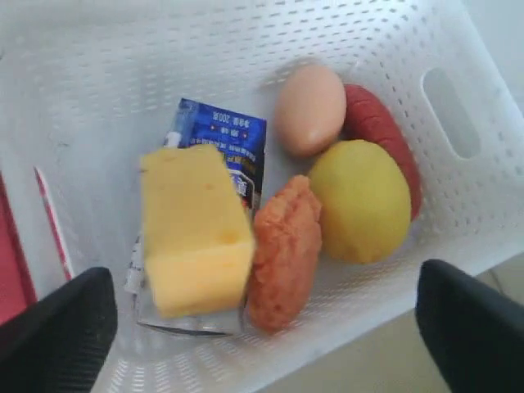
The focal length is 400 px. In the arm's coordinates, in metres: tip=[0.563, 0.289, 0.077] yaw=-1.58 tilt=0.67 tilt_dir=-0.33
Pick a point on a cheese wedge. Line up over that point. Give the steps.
Cheese wedge: at (196, 229)
Spot straight below the gripper: (239, 293)
Offset right in the picture ≈ -0.020 m
Offset up in the picture ≈ 0.020 m
Picture right, in the arm's axes = (cos(yaw), sin(yaw)) = (cos(-1.58), sin(-1.58)) = (-0.009, -1.000)
Picture up, in the arm's axes = (-sin(yaw), cos(yaw)) = (1.000, -0.009)
Move = offset right · picture right + offset up · picture up = -0.020 · (-0.009, -1.000) + 0.020 · (1.000, -0.009) = (0.020, 0.020) m
Target = tip + move = (0.563, 0.289) + (0.020, 0.020) = (0.583, 0.309) m
Length of the move = √(0.020² + 0.020²) = 0.028 m
Already lined up (within 0.02 m)? 0.028 ≥ 0.02, so no
